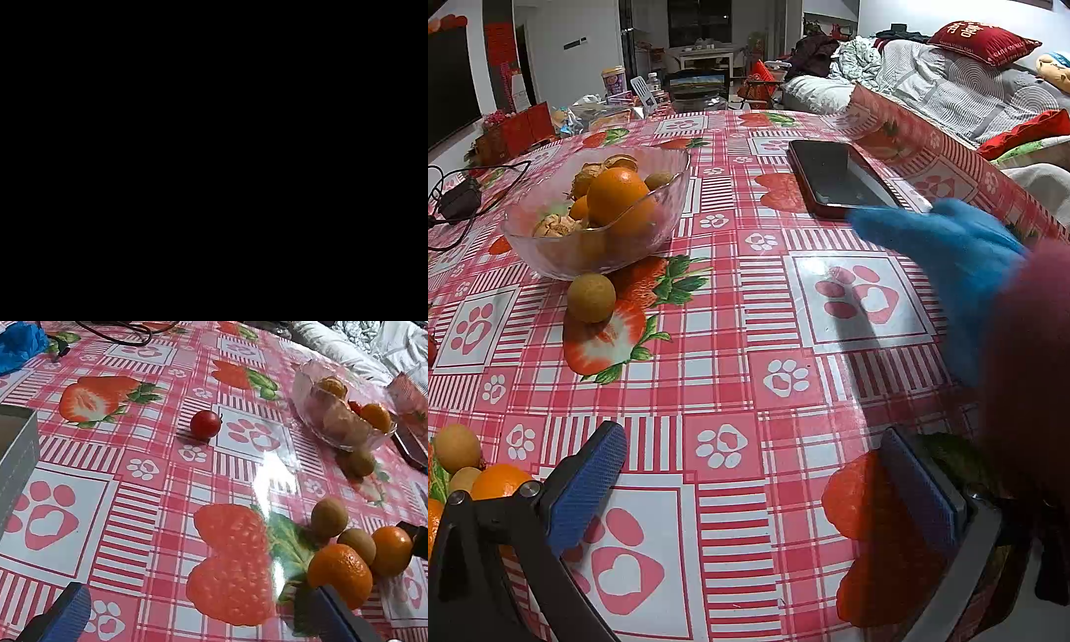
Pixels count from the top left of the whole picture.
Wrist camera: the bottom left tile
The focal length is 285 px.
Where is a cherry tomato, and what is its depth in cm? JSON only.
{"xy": [206, 423], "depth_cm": 19.5}
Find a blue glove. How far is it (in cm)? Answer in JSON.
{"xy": [11, 348], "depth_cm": 21.7}
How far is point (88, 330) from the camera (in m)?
0.282
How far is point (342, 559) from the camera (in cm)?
12.6
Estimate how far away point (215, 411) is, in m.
0.238
